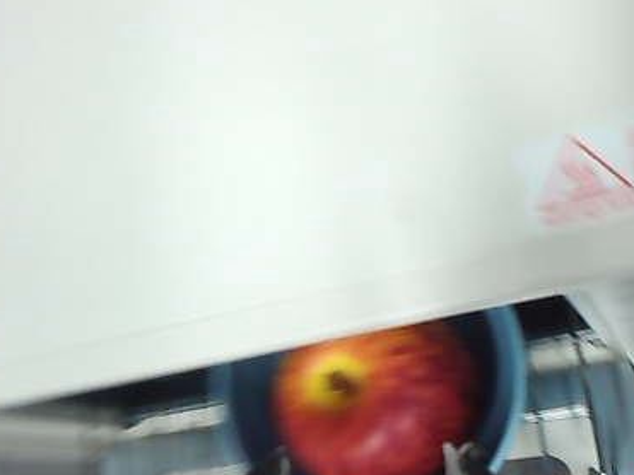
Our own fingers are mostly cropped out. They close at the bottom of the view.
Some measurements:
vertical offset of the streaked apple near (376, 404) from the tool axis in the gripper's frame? 1.9 in down.
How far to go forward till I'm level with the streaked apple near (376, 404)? 4.6 in.
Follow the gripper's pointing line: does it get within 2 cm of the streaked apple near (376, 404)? No.
